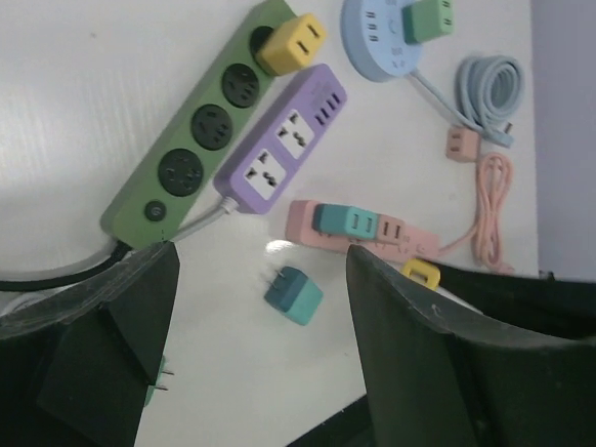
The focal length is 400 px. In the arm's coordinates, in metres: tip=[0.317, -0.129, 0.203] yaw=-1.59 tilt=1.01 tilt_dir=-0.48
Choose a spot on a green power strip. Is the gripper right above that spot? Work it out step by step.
Green power strip: pixel (146, 213)
Going straight down, the gripper lands at: (133, 220)
Offset right in the image: about 0.010 m
Offset up in the image: about 0.004 m
Image right, in the arm's axes = (cos(yaw), sin(yaw)) = (cos(-1.59), sin(-1.59)) = (-0.019, -1.000)
Image up, in the arm's axes = (-sin(yaw), cos(yaw)) = (1.000, -0.019)
Move = offset right * image right + offset up * image up = 0.010 * (-0.019, -1.000) + 0.004 * (1.000, -0.019) = (0.004, -0.010) m
New position = tip + move = (0.317, -0.129) + (0.004, -0.010) = (0.321, -0.139) m
Length of the move = sqrt(0.004^2 + (-0.010)^2) = 0.011 m
Lined up (within 0.02 m)? 0.011 < 0.02, so yes
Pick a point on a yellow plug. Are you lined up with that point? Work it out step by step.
Yellow plug: pixel (292, 46)
Going straight down, the gripper lands at: (133, 220)
Offset right in the image: about 0.105 m
Offset up in the image: about 0.131 m
Image right, in the arm's axes = (cos(yaw), sin(yaw)) = (cos(-1.59), sin(-1.59)) = (-0.019, -1.000)
Image up, in the arm's axes = (-sin(yaw), cos(yaw)) = (1.000, -0.019)
Move = offset right * image right + offset up * image up = 0.105 * (-0.019, -1.000) + 0.131 * (1.000, -0.019) = (0.129, -0.107) m
New position = tip + move = (0.317, -0.129) + (0.129, -0.107) = (0.446, -0.236) m
Length of the move = sqrt(0.129^2 + (-0.107)^2) = 0.168 m
Lined up (within 0.02 m)? 0.168 >= 0.02, so no
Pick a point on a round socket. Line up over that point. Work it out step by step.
Round socket: pixel (210, 121)
Going straight down, the gripper lands at: (133, 220)
Offset right in the image: about 0.059 m
Offset up in the image: about 0.075 m
Image right, in the arm's axes = (cos(yaw), sin(yaw)) = (cos(-1.59), sin(-1.59)) = (-0.019, -1.000)
Image up, in the arm's axes = (-sin(yaw), cos(yaw)) = (1.000, -0.019)
Move = offset right * image right + offset up * image up = 0.059 * (-0.019, -1.000) + 0.075 * (1.000, -0.019) = (0.074, -0.060) m
New position = tip + move = (0.317, -0.129) + (0.074, -0.060) = (0.391, -0.189) m
Length of the move = sqrt(0.074^2 + (-0.060)^2) = 0.095 m
Already lined up (within 0.02 m)? 0.095 >= 0.02, so no
